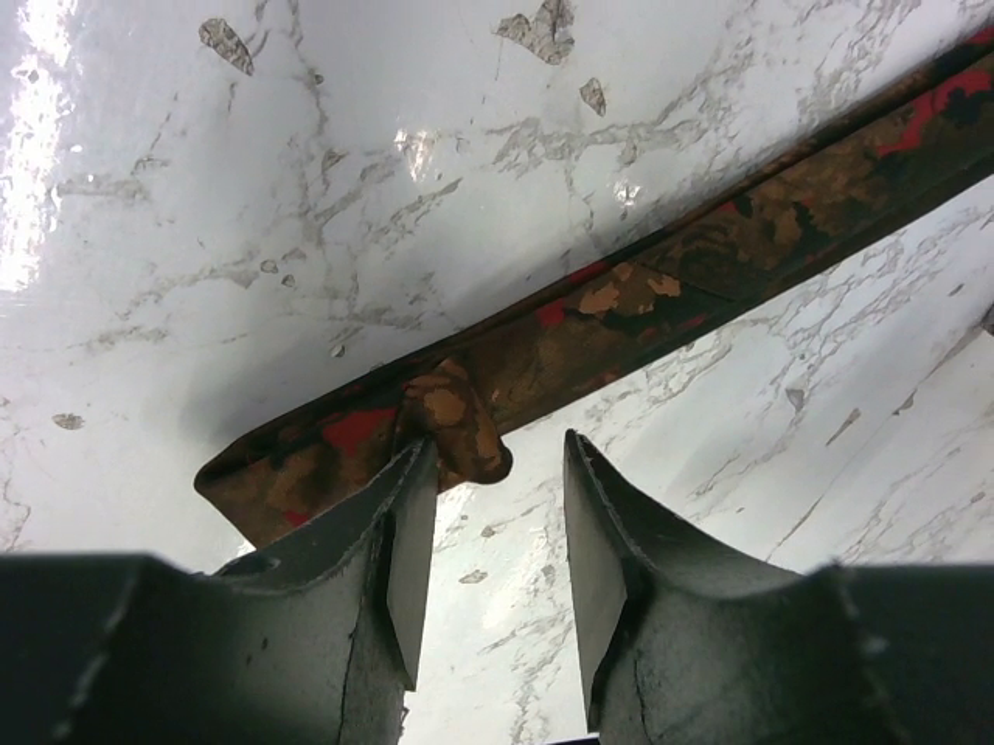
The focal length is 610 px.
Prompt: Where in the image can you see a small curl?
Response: (454, 432)

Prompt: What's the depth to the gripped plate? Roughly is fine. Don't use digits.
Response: Gripped plate not found.

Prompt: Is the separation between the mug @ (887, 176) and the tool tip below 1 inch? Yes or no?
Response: Mug not visible.

